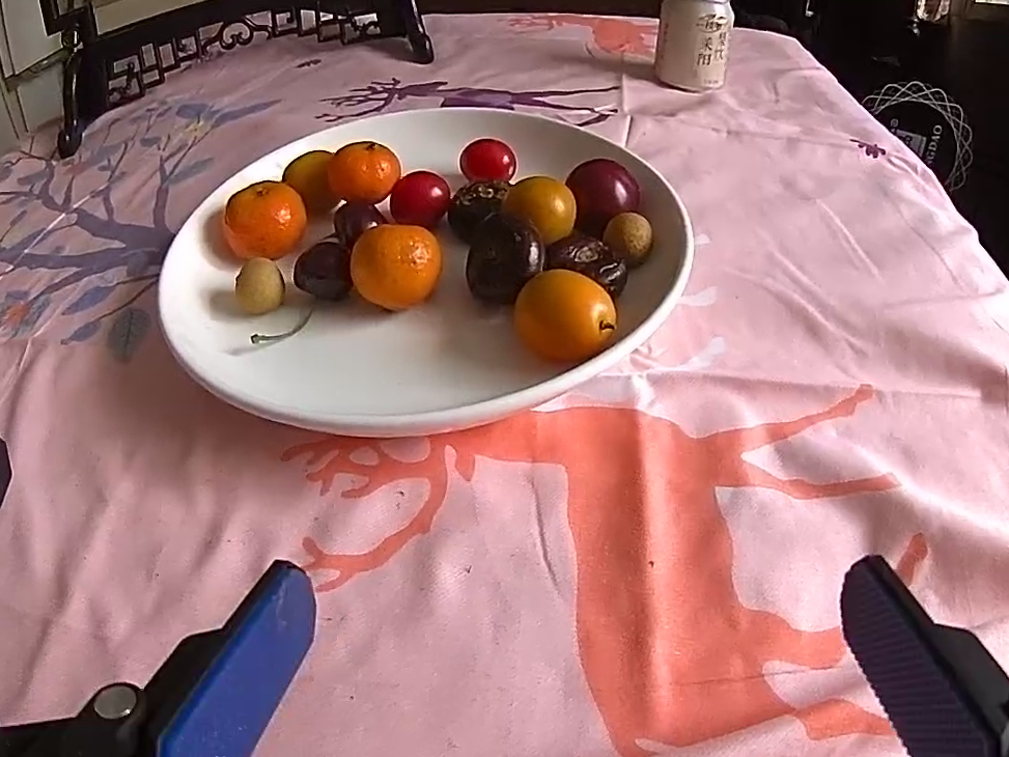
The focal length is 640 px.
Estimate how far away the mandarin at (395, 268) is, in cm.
26.8
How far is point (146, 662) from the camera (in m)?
0.161
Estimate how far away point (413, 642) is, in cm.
18.2
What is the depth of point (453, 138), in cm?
36.9
